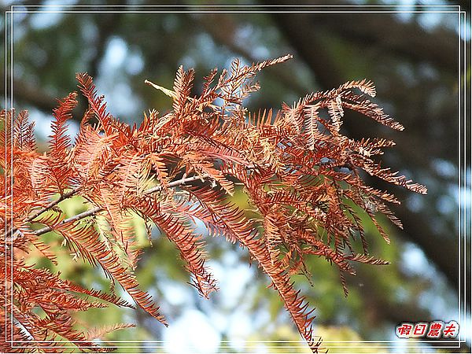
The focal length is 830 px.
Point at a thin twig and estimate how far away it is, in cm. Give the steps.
Pixel: (98, 208)
Edge pixels: (34, 232), (205, 174)
Size in pixels = √((205 - 34)² + (232 - 174)²) = 181 px
True size ≈ 12.5 cm
Distance from the camera = focal length · true size / size in pixels = 830 · 12.5 / 181 = 57.3 cm
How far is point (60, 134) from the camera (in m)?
0.578
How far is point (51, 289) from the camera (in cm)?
59.4
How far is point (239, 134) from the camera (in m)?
0.565
